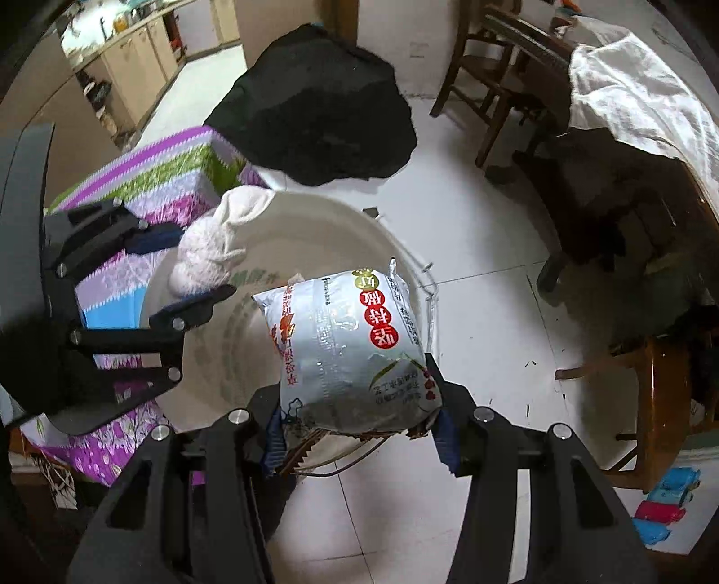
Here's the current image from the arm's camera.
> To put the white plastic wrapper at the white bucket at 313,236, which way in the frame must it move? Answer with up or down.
up
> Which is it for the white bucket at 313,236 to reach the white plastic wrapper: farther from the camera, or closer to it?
closer
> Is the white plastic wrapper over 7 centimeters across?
No.
